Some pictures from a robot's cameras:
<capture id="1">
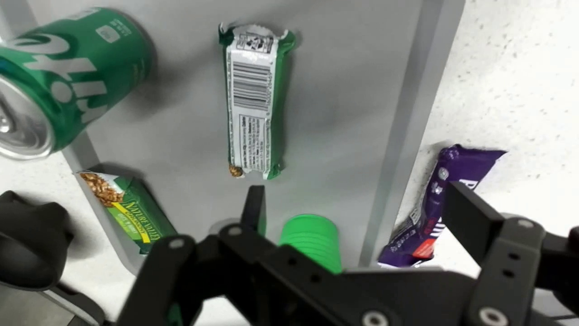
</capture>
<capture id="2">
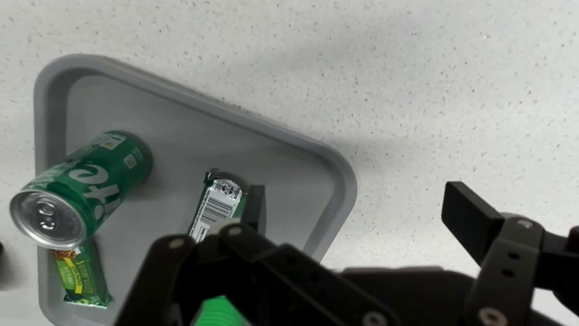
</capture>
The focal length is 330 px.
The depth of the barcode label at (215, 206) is 32.8 centimetres.
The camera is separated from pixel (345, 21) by 25.5 centimetres.
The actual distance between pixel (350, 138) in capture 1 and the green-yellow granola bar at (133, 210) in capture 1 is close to 22.1 centimetres.
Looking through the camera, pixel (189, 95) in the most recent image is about 27.6 centimetres away.
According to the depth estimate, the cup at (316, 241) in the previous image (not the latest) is 30.2 centimetres from the camera.
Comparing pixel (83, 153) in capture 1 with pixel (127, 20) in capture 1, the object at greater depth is pixel (83, 153) in capture 1.
